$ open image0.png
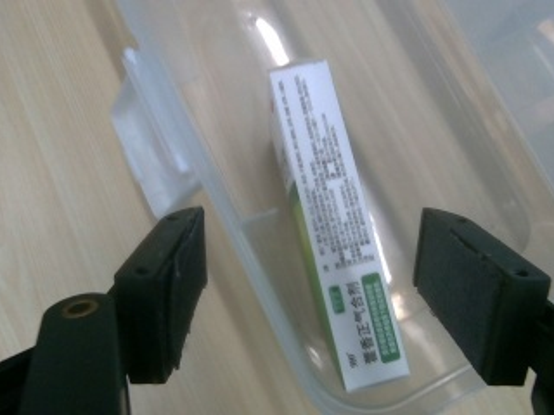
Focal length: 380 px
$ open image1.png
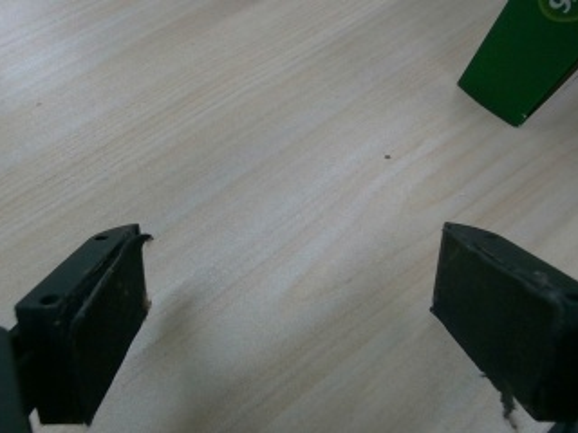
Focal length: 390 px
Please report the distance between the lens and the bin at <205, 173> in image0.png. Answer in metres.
0.158
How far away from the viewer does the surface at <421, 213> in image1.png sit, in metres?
0.132
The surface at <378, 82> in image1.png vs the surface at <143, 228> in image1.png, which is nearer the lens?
surface at <143, 228> in image1.png
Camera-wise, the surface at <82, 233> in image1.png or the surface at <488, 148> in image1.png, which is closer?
surface at <82, 233> in image1.png
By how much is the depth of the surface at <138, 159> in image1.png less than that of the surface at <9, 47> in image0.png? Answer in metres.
0.134
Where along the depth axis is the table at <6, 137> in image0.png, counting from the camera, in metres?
0.261
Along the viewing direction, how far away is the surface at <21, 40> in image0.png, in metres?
0.270
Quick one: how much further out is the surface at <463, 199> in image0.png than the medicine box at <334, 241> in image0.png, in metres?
0.108
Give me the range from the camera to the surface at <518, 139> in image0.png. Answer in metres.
0.272
